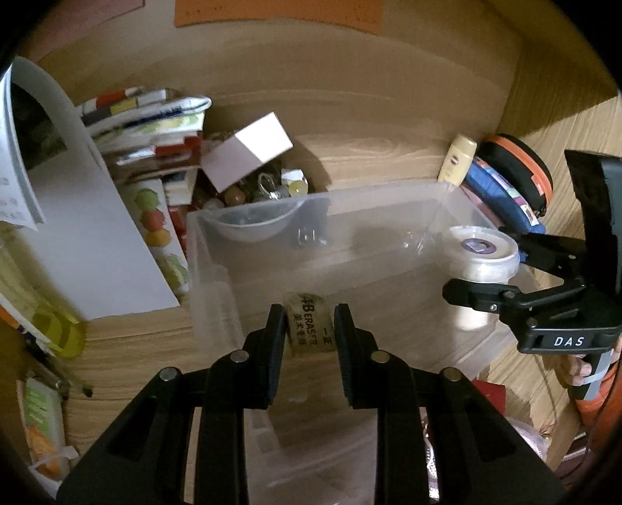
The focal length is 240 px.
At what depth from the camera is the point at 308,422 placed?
5.23 inches

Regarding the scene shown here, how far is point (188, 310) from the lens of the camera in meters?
0.181

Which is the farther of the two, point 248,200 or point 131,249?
point 248,200

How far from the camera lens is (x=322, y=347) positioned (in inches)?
4.06

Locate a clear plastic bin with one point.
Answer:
[459,194]

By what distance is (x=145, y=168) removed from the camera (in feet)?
0.349

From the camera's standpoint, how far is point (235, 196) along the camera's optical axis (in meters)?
0.183

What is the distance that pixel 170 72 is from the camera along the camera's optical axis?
142 mm

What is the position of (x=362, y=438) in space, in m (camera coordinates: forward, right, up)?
(0.127, 0.037, -0.131)

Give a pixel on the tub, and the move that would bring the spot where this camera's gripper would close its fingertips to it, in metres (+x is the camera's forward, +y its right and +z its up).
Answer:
(480, 253), offset (0.003, 0.116, 0.033)

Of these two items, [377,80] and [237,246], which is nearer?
[237,246]

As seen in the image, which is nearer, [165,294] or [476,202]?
[165,294]

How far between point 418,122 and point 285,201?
24.9 cm

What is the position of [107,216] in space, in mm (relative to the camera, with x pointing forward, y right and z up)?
(101, -119, 20)

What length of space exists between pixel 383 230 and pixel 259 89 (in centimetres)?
19.2

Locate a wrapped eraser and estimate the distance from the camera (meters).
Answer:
(309, 330), 0.108 meters

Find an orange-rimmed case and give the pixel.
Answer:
(521, 167)

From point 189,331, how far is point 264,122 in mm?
175

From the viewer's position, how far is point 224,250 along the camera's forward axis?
187mm

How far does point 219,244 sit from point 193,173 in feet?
0.190

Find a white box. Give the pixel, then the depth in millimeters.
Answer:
(249, 152), 169 millimeters

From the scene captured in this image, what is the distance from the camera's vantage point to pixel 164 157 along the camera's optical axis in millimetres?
111
